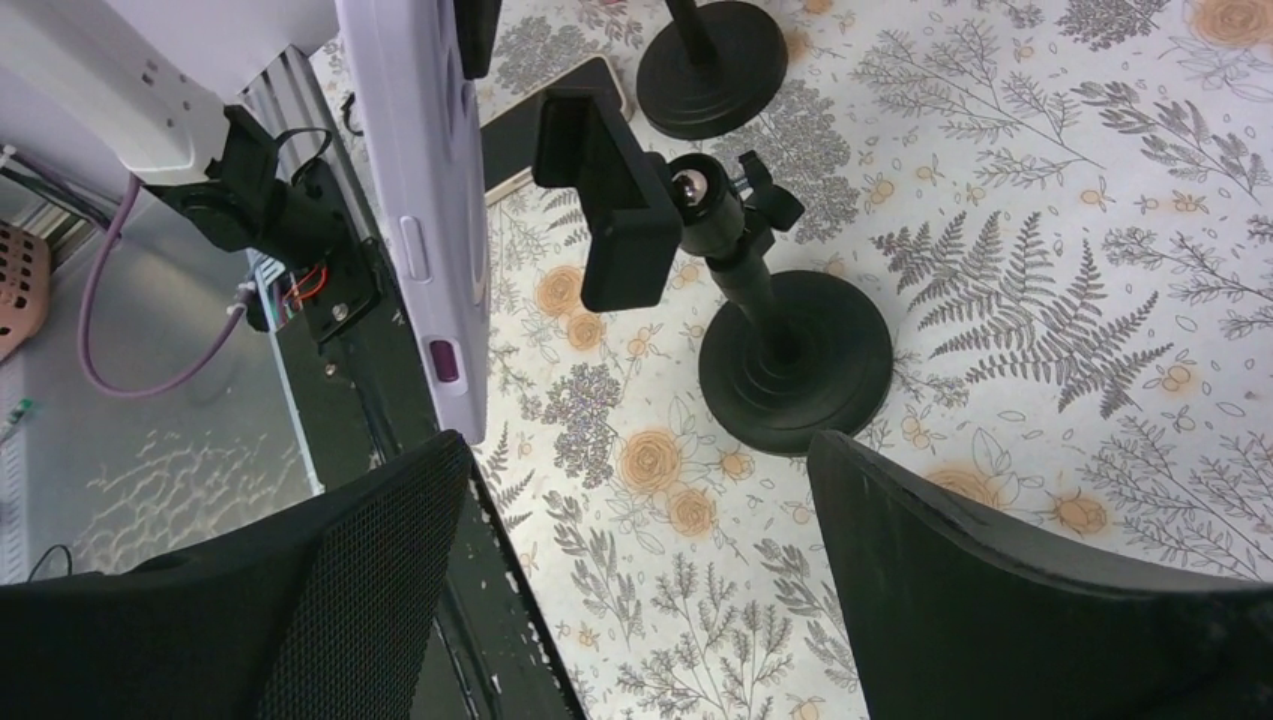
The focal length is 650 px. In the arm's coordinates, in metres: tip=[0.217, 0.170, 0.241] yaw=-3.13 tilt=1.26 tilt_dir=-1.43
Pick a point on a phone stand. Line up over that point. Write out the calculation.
Phone stand: pixel (797, 344)
Going straight down, the gripper lands at: (810, 542)
Error right in the picture ≈ 0.007 m
Error up in the picture ≈ 0.106 m
Picture right, in the arm's axes = (cos(yaw), sin(yaw)) = (cos(-3.13), sin(-3.13)) = (-1.000, -0.012)
Picture up, in the arm's axes = (-sin(yaw), cos(yaw)) = (0.012, -1.000)
Move = error right * picture right + error up * picture up = 0.007 * (-1.000, -0.012) + 0.106 * (0.012, -1.000) = (-0.006, -0.106) m
Goal = tip + move = (0.217, 0.170) + (-0.006, -0.106) = (0.211, 0.064) m
Distance to move = sqrt((-0.006)^2 + (-0.106)^2) = 0.106 m
Lined up before moving (within 0.02 m)? 0.106 >= 0.02, so no
